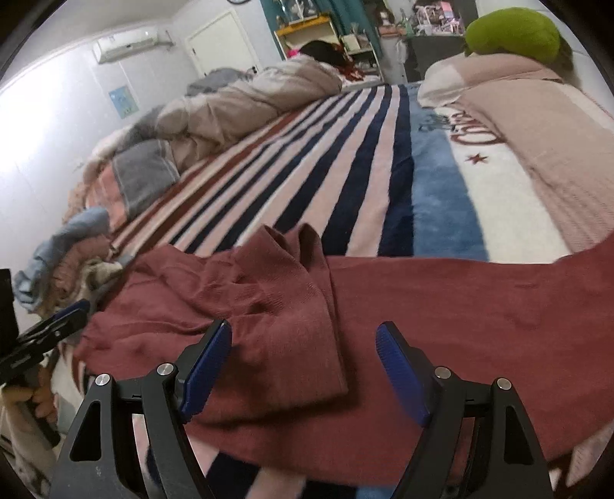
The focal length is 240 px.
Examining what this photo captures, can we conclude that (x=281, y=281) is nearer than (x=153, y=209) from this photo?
Yes

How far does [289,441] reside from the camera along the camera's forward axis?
10.5 centimetres

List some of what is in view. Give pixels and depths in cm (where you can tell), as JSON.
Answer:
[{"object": "beige pillow", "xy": [537, 127]}, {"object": "green cushion", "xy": [514, 34]}, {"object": "bunched duvet", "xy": [245, 103], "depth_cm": 70.3}]

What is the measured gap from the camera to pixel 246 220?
0.311 m

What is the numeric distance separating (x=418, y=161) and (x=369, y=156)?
84mm

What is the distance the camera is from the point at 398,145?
13.52 inches

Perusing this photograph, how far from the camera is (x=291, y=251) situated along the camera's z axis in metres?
0.184

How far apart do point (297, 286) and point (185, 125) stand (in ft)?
2.565

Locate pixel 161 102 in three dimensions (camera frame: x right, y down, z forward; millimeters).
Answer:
(-1723, -1959, 2054)

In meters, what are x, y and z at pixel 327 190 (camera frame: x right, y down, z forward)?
(0.035, -0.092, 0.300)

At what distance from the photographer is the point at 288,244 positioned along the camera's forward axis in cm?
18.7

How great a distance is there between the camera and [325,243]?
0.742 feet

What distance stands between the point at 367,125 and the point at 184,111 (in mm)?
593

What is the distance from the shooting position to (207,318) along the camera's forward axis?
17.6 cm

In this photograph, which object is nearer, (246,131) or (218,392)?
(218,392)

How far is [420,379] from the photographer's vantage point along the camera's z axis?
6.5 centimetres

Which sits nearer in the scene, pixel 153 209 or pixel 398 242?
pixel 398 242

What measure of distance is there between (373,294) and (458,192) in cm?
17.0
